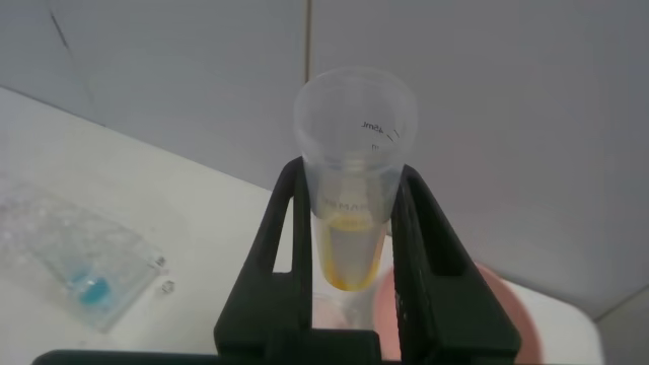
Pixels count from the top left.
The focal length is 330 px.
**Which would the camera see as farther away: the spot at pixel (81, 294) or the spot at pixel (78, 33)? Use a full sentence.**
Between the spot at pixel (81, 294) and the spot at pixel (78, 33), the more distant from the lens is the spot at pixel (78, 33).

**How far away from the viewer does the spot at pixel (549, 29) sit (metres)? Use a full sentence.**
In this image, the depth of the spot at pixel (549, 29) is roughly 0.242 m.

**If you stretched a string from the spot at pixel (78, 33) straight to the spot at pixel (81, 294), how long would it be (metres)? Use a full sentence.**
The real-world distance between the spot at pixel (78, 33) and the spot at pixel (81, 294) is approximately 0.351 m.

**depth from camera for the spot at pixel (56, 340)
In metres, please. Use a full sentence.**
Relative to the camera, the spot at pixel (56, 340) sits at a depth of 0.338 m.

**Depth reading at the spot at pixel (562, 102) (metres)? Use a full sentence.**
The spot at pixel (562, 102) is at a depth of 0.268 m.

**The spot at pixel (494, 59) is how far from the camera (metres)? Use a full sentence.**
As far as I can tell, the spot at pixel (494, 59) is 0.268 m from the camera.

